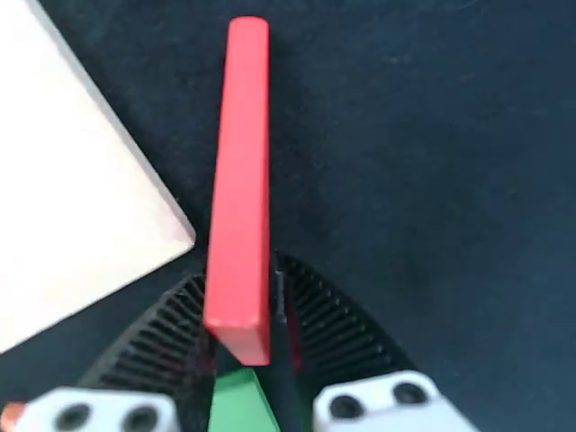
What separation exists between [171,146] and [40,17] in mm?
43

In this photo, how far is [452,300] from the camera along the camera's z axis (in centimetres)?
16.1

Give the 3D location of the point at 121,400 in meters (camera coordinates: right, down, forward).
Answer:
(-0.029, 0.034, 0.073)

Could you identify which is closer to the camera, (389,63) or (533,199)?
(389,63)

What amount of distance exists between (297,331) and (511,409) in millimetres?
162

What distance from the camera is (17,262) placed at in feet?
0.390

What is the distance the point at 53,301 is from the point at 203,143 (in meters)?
0.067

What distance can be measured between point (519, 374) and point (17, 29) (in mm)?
228

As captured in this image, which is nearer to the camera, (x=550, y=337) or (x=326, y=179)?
(x=326, y=179)

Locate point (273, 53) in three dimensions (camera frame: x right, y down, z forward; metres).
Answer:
(-0.003, -0.043, 0.113)

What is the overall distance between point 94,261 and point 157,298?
0.077 feet

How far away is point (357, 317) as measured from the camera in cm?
9.8

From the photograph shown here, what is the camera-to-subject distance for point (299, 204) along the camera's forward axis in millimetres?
132

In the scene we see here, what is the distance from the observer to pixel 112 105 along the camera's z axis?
0.110 meters

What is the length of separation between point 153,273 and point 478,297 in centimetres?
12.4

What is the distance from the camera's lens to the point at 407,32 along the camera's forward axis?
117 millimetres

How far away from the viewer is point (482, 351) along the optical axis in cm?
17.7

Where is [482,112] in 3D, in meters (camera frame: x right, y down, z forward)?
(0.064, -0.031, 0.132)

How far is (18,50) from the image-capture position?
100 millimetres

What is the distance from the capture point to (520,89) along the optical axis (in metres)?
0.131

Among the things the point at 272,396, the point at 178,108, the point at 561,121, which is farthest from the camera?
the point at 272,396

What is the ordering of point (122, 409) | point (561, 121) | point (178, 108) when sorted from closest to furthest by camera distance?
point (122, 409) < point (178, 108) < point (561, 121)

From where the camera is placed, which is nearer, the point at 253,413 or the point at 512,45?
the point at 512,45
